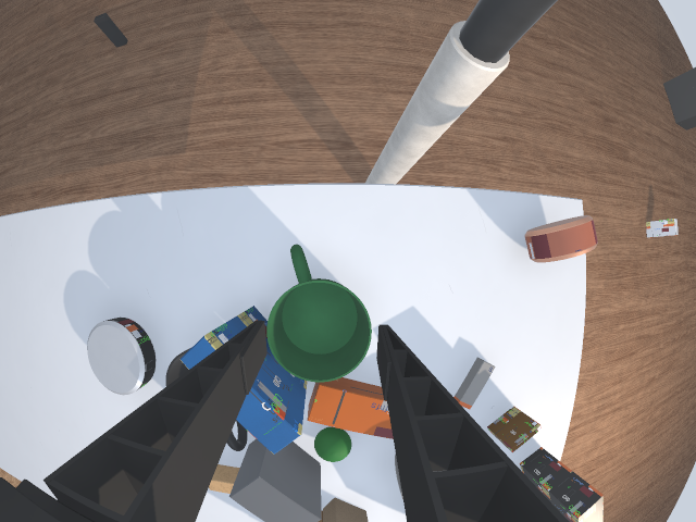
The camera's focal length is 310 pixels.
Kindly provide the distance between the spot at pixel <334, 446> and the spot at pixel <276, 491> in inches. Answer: 3.1 inches
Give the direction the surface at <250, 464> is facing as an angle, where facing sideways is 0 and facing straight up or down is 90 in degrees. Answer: 0 deg
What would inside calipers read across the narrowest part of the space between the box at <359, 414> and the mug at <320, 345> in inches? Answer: 0.6 inches
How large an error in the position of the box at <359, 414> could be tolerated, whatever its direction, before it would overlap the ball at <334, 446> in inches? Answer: 0.4 inches
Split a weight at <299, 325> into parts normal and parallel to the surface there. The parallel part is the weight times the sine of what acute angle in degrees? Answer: 0 deg
